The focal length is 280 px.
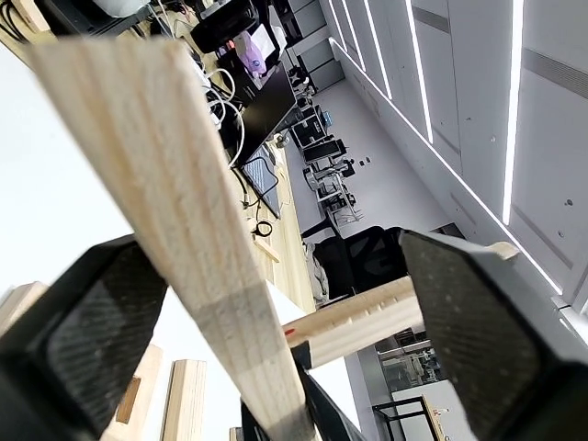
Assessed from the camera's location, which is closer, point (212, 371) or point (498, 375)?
point (498, 375)

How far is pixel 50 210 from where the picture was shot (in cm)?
27.4

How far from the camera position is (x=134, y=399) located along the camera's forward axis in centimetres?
24.8

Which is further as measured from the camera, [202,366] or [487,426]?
[202,366]

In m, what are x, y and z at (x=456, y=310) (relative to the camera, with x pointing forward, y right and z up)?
(0.066, 0.039, -0.020)

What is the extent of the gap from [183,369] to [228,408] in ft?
0.357

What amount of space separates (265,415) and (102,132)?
102 millimetres

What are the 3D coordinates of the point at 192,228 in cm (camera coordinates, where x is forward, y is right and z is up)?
(6.1, -2.2, 0.0)

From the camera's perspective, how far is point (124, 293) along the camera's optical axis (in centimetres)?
6.2

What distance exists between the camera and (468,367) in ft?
0.212

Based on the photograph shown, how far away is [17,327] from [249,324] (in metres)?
0.048

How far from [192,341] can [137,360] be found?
1.113 feet

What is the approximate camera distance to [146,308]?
69mm

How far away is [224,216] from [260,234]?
67.2 centimetres

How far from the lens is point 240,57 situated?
101.4 centimetres

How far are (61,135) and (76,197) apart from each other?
78 millimetres

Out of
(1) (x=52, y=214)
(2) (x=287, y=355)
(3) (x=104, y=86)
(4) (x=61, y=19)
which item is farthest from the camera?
(4) (x=61, y=19)

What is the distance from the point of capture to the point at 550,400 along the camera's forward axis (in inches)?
1.85

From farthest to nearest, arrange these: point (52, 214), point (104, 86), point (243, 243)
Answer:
point (52, 214), point (243, 243), point (104, 86)

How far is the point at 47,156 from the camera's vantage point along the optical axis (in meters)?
0.293

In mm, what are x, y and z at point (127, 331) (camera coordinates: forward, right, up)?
(63, -37, -24)

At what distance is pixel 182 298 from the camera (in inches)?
2.74

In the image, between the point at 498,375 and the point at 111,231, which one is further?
the point at 111,231
